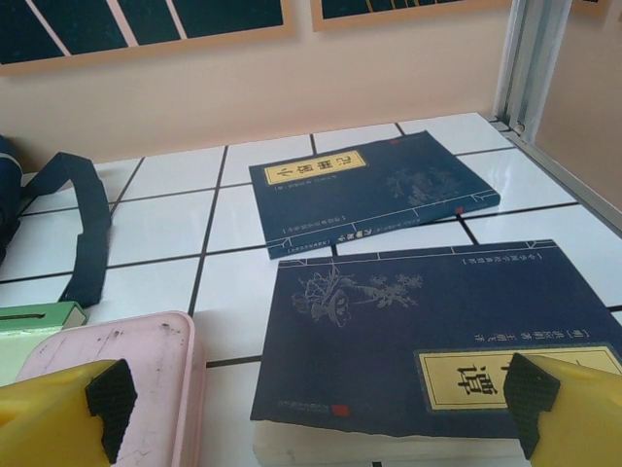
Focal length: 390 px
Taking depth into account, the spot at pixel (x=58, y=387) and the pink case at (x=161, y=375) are 0.111 m apart.
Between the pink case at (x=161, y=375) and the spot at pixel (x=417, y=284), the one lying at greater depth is the spot at pixel (x=417, y=284).
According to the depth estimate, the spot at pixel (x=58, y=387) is 0.076 m from the camera.
